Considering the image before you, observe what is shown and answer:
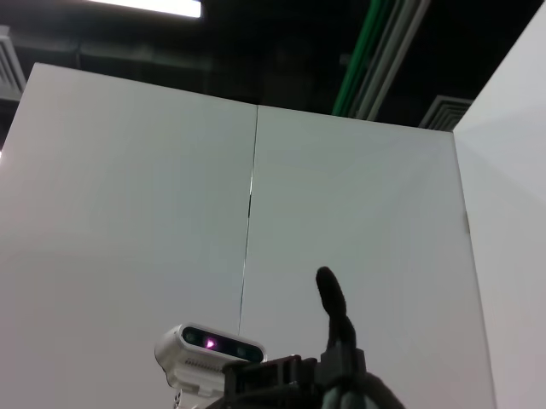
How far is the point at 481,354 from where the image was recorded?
2.609 ft

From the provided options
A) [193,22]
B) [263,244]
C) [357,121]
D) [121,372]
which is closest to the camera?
[121,372]

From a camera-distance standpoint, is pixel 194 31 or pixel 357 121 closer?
pixel 357 121

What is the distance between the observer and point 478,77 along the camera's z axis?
290.5cm

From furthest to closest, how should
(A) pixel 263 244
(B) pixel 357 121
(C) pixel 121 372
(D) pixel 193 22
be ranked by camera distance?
(D) pixel 193 22 > (B) pixel 357 121 > (A) pixel 263 244 > (C) pixel 121 372

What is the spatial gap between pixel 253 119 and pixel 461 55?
222.7 cm

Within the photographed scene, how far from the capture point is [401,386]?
2.472 ft

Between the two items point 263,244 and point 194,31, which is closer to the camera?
point 263,244

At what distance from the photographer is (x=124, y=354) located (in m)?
0.70

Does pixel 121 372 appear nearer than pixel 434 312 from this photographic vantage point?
Yes

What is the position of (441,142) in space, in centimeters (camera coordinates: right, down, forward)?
(30.5, -11.8, 97.2)

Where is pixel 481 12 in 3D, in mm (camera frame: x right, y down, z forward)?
(1004, -959, 2583)

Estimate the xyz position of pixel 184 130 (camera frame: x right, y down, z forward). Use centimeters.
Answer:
(-15.9, -12.7, 87.7)

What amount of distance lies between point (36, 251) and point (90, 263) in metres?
0.08

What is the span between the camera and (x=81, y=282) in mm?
727

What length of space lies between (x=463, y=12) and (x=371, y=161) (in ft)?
6.64

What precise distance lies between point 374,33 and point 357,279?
1964 mm

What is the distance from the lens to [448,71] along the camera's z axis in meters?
2.87

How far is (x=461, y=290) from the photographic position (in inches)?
32.89

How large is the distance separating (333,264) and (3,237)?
0.48 meters

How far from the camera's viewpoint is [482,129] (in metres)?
0.89

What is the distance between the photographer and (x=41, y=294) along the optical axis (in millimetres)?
709

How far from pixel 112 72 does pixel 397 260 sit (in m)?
2.72
